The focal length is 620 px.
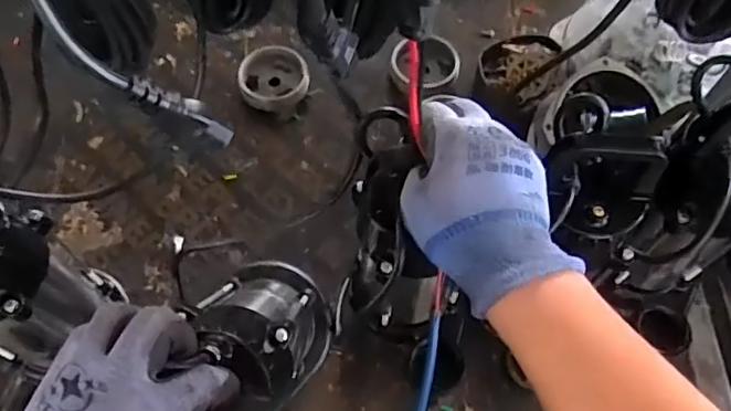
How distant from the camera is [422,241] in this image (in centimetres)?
39.5

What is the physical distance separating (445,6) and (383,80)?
15.7 cm

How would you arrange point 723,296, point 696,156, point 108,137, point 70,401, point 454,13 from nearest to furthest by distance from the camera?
point 70,401 < point 696,156 < point 723,296 < point 108,137 < point 454,13

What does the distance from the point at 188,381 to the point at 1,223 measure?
7.86 inches

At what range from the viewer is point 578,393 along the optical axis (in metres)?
0.328

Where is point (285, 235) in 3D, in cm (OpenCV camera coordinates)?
(-9.4, 3.6, 72.6)

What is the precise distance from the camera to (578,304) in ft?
1.119

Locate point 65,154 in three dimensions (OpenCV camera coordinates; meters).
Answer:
(-0.373, -0.064, 0.772)

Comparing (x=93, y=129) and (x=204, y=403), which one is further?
(x=93, y=129)

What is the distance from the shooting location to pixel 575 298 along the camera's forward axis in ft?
1.127

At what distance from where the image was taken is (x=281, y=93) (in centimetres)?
81.1

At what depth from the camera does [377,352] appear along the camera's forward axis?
2.147 ft

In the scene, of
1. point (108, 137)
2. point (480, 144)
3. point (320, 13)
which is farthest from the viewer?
point (108, 137)

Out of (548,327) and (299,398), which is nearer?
(548,327)

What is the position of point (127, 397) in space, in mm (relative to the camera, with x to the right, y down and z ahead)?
(-125, 101, 327)

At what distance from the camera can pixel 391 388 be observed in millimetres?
649

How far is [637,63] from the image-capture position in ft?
2.306

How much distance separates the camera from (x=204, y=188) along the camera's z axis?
2.436 feet

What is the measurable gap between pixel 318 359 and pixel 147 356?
0.940ft

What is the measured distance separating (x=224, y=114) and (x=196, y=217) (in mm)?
145

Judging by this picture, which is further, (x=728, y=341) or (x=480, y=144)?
(x=728, y=341)

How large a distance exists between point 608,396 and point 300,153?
54.2cm

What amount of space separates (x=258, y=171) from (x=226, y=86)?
0.149m
